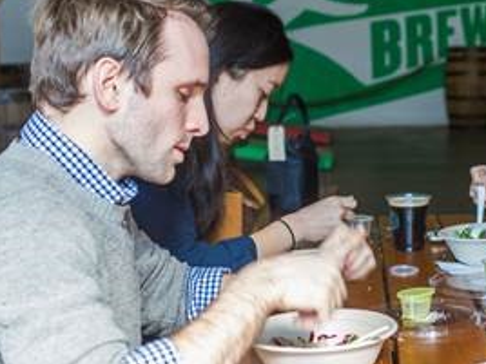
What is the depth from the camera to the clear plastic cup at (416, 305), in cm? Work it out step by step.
Edge pixels: (396, 294), (434, 294)
Real size across the line of sight ≈ 6.7 cm
Size in the image = 434 - 396 = 38 px
Focal length ≈ 1140 px
Depth = focal length · real size / size in the image = 1140 · 6.7 / 38 = 201.0 cm
